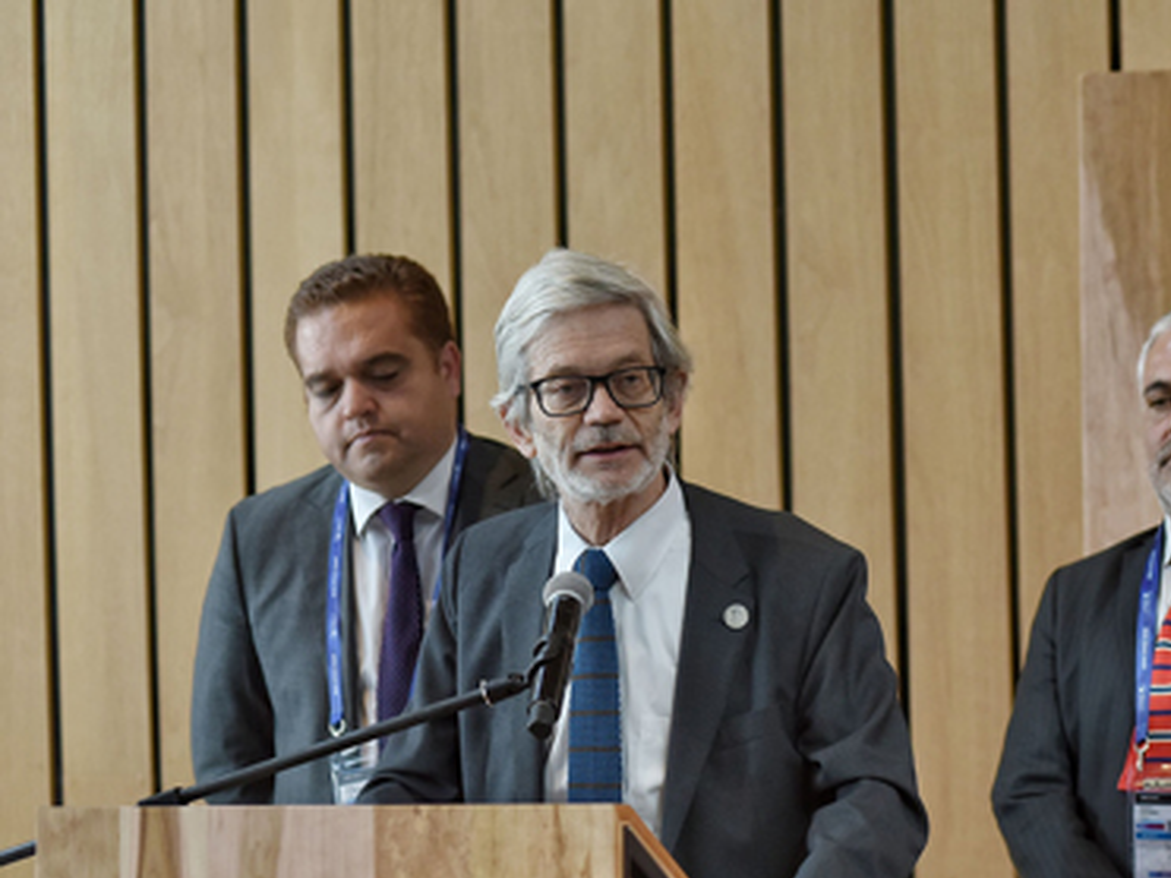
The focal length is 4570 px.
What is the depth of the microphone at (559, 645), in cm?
421.7
